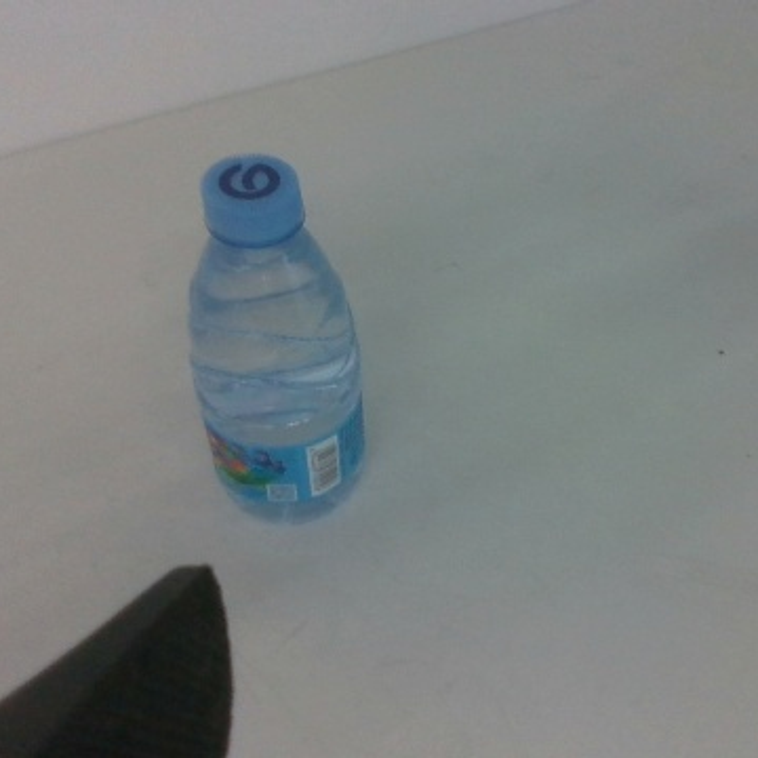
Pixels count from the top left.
### tell me up or down in the wrist image to point at the blue cap at pixel <251, 186>
a) up
b) down
a)

### What's the approach distance from the fingertips to the bottle at pixel <270, 314>?
a) 2.1 inches
b) 8.9 inches
c) 18.2 inches
d) 4.3 inches
b)

### Which side of the fingers is the blue cap at pixel <251, 186> on, and how far over?
a) right 3.3 inches
b) left 3.3 inches
b)

### State the lateral offset of the bottle at pixel <270, 314> with respect to the gripper tips.
a) right 3.3 inches
b) left 3.3 inches
b)

### Compute the distance along the gripper's forward axis from the finger tips to the blue cap at pixel <251, 186>.
a) 8.6 inches
b) 6.0 inches
c) 4.2 inches
a)

